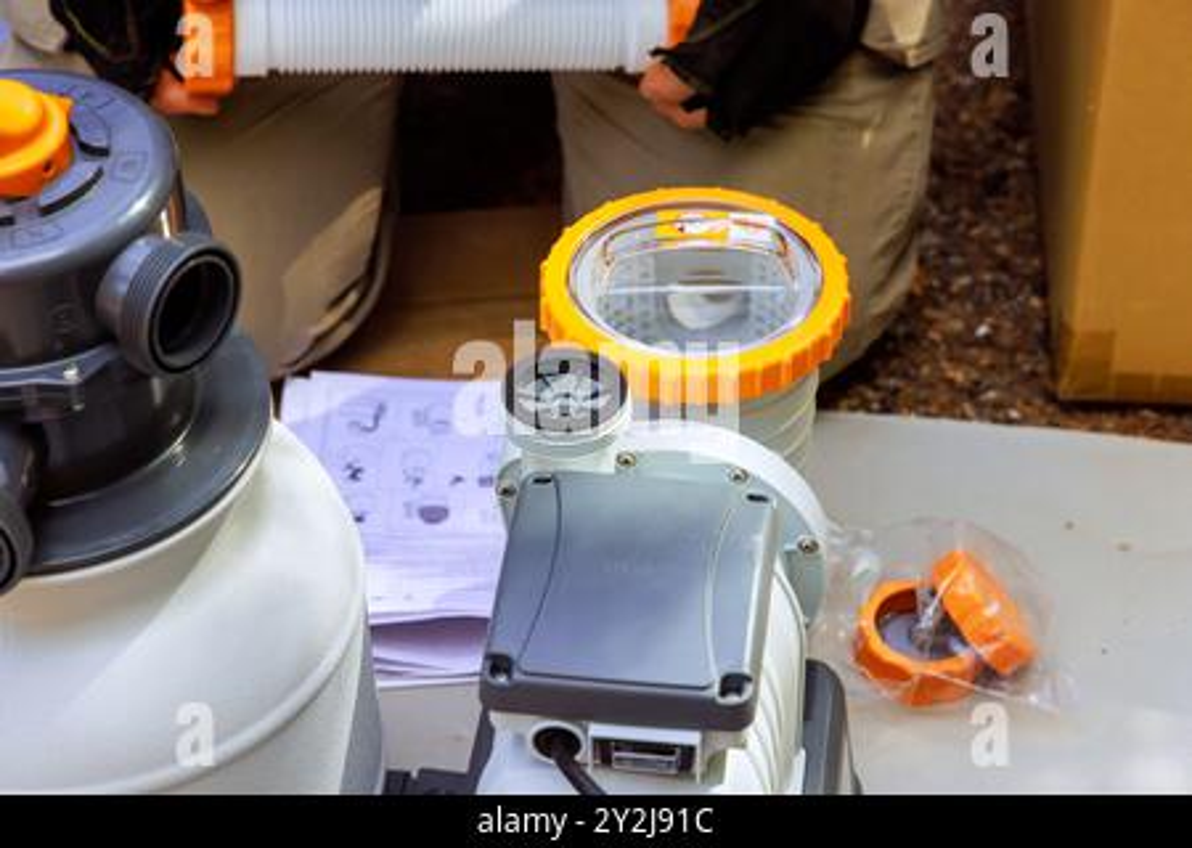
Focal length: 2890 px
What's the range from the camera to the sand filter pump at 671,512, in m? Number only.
1.348

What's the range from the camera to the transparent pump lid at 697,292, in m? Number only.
1.628

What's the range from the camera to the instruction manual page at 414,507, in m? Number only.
1.808

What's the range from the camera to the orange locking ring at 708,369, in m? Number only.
1.497

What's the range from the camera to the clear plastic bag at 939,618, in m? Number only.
1.703

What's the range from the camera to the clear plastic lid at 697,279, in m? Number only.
1.635

